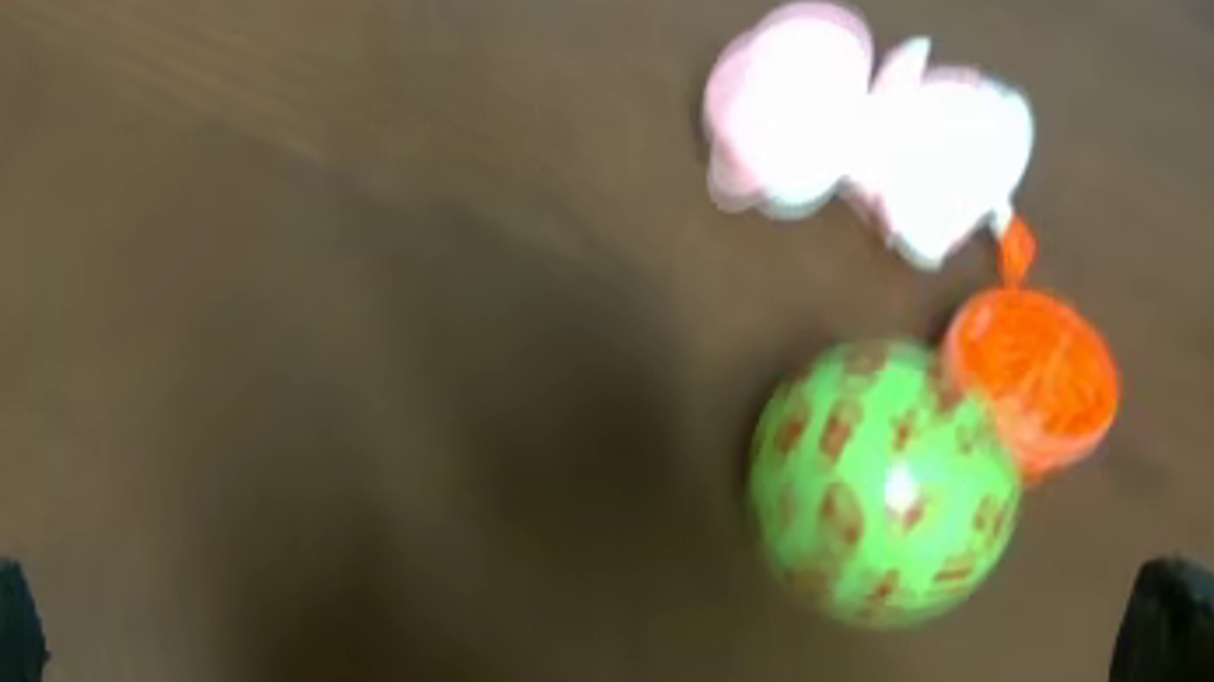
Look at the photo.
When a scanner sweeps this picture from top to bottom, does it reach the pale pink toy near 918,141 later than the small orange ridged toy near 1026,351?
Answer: no
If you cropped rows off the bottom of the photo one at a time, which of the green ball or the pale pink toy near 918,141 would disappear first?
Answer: the green ball
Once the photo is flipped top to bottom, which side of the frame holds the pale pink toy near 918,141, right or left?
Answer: right
